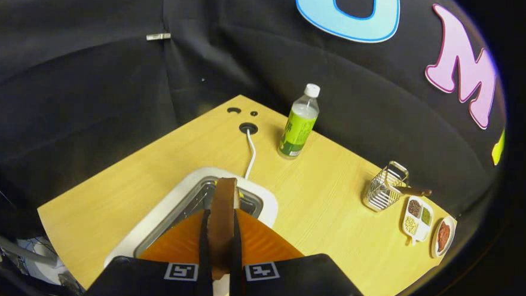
what depth is the wooden table at (115,199) at
I need it in metres. No need to be exact. Digits only. 0.30
Could you tell me how far apart the wooden table at (115,199) and the green bottle at (298,121) really are? I need it in metres. No need to be exact. Digits only. 0.43
am i right that the spot at (363,33) is further from camera than the white toaster at (160,217) yes
depth from camera for the green bottle at (298,121)
I need it in metres. No need to be exact. Digits only. 0.43
the spot at (173,26) further than 1 m from cam no
Which is farther from the spot the photo was taken from, the spot at (179,179) or the spot at (266,29)? spot at (266,29)
So how far away from us is the spot at (248,86) in this picture? I need it in metres. No need to be exact. Digits only. 0.71
